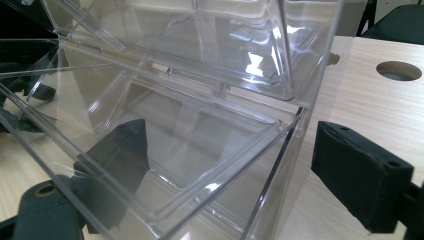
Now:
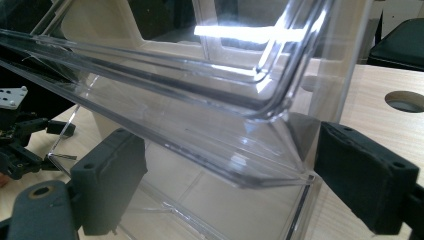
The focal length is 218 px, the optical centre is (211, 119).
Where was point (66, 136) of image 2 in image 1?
[45, 101]
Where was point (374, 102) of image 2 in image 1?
[365, 71]
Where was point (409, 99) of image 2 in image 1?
[400, 70]
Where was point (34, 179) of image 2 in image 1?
[9, 145]
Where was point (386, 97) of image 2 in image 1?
[377, 67]
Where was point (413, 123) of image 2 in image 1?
[402, 90]
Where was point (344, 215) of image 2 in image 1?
hidden
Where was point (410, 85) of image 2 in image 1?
[402, 56]
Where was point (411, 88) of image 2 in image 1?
[402, 59]
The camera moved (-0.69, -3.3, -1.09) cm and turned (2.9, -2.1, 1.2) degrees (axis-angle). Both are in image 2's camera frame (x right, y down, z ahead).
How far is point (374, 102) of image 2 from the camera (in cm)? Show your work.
In image 1: (365, 71)
Lens distortion: small
With the camera's turn undone = (365, 71) rotated by (-2.9, 2.1, -1.2) degrees = (375, 78)
Parallax in y = 78 - 102 = -24 px
Pixels from centre = 78 - 119 = -41 px
Depth = (focal length · move down - pixels from centre · move ahead) / parallax = (218 · (-3.3) - (-41) · (-1.09)) / (-24) = (-719.4 - 44.69) / (-24) = -764.09 / (-24) = 31.8 cm
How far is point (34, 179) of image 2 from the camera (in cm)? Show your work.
In image 1: (9, 145)
Lens distortion: small
With the camera's turn undone = (9, 145) rotated by (-2.9, 2.1, -1.2) degrees = (23, 159)
Parallax in y = 159 - 179 = -20 px
Pixels from centre = 159 - 119 = 40 px
Depth = (focal length · move down - pixels from centre · move ahead) / parallax = (218 · (-3.3) - 40 · (-1.09)) / (-20) = (-719.4 - (-43.6)) / (-20) = -675.8 / (-20) = 33.8 cm
